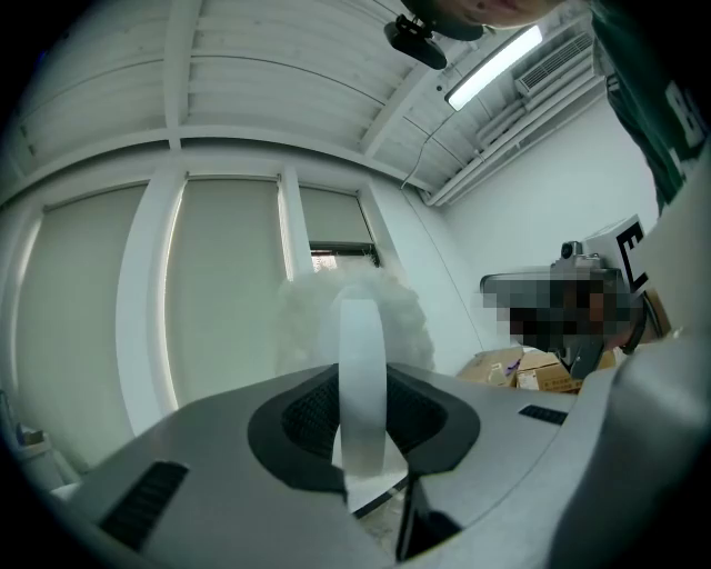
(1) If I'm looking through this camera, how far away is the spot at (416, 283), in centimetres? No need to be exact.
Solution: The range from the camera to the spot at (416, 283) is 130 centimetres.
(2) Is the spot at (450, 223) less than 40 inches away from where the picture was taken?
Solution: no
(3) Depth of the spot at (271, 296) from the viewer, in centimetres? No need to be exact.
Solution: Relative to the camera, the spot at (271, 296) sits at a depth of 90 centimetres.
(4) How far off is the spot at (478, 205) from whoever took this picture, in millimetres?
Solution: The camera is separated from the spot at (478, 205) by 1788 millimetres.
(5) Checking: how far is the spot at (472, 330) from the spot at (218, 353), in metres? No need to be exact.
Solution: The distance of the spot at (472, 330) from the spot at (218, 353) is about 2.10 metres.
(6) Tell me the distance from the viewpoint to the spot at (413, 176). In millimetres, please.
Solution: The spot at (413, 176) sits 1732 millimetres from the camera.
